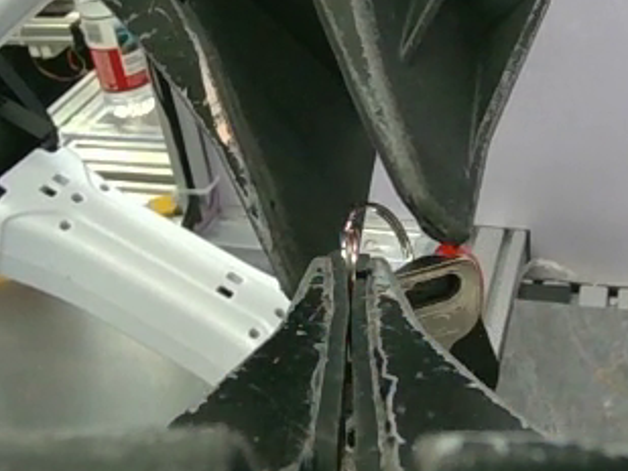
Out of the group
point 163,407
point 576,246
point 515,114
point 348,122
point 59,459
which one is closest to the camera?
point 59,459

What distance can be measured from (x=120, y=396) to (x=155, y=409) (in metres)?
0.032

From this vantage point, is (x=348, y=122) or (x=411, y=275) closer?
(x=411, y=275)

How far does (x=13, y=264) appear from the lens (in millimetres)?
452

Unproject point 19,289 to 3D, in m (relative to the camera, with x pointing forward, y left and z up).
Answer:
(0.774, 0.252, -0.045)

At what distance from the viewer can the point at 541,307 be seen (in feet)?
2.185

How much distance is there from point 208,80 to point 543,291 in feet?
1.837

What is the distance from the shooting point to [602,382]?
0.598m

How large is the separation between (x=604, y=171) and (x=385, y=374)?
628 mm

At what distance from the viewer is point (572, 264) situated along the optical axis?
74.0 cm

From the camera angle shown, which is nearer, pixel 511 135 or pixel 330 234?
pixel 330 234

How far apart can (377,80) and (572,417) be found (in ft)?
1.554

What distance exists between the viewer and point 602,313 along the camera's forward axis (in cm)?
65.1

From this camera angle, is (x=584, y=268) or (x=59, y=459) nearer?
(x=59, y=459)

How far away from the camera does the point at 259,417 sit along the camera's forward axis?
84 millimetres

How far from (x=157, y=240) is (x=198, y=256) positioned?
22 millimetres

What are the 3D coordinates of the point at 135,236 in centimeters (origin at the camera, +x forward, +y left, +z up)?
(44.9, 8.9, 0.0)

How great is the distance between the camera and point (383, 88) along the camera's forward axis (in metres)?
0.157

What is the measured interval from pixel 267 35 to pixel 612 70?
1.610 ft

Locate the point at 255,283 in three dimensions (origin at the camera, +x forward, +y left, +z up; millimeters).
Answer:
(448, 29, -23)

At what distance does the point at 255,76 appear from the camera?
0.192 metres

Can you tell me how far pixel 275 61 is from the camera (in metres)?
0.200

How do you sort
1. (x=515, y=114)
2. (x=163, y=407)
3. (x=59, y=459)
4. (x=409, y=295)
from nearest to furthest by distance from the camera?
(x=59, y=459) < (x=409, y=295) < (x=163, y=407) < (x=515, y=114)
